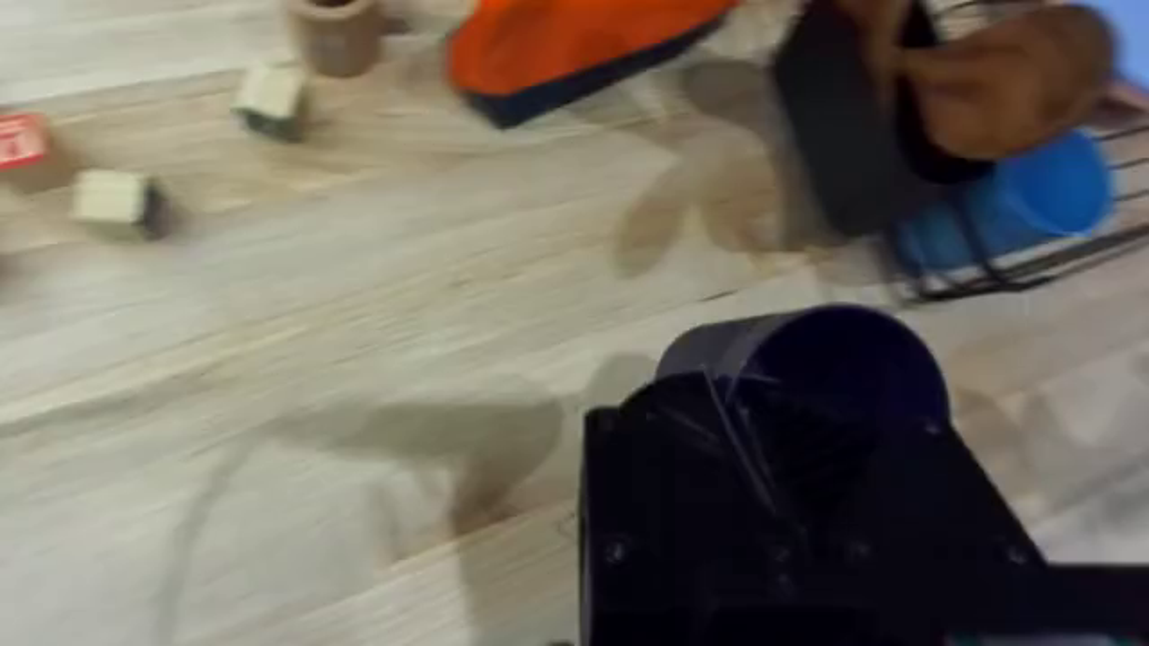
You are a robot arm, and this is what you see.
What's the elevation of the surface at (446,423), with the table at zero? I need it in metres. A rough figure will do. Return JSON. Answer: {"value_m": 0.00}
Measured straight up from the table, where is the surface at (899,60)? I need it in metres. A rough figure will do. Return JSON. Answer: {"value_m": 0.14}
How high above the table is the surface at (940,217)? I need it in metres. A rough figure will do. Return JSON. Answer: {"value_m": 0.07}
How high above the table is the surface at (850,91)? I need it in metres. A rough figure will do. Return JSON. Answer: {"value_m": 0.10}
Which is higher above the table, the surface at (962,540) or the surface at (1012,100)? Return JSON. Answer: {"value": "surface at (962,540)"}
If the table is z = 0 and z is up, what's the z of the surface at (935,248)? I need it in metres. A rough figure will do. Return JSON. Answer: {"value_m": 0.06}
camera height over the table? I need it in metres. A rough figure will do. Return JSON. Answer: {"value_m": 0.40}
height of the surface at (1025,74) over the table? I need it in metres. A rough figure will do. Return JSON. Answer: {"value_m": 0.20}
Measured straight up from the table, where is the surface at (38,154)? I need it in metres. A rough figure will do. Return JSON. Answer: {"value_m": 0.03}
